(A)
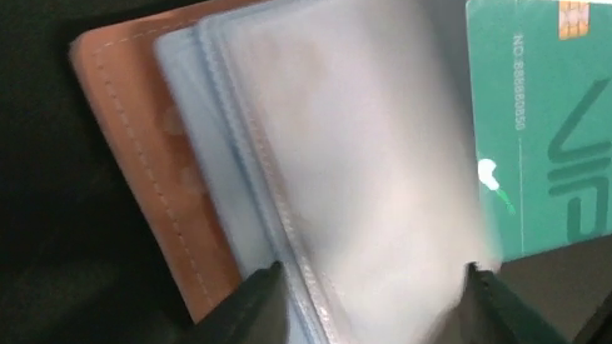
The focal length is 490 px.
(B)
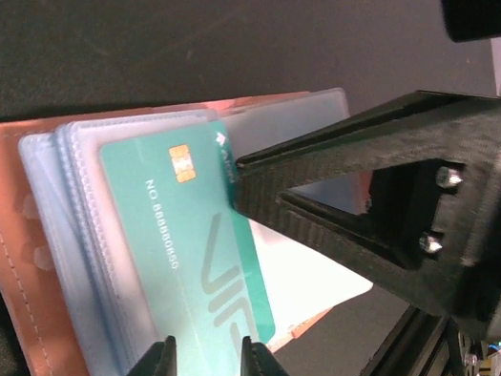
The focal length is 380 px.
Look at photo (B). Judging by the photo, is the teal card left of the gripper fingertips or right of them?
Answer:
left
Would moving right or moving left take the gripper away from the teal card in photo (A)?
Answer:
left
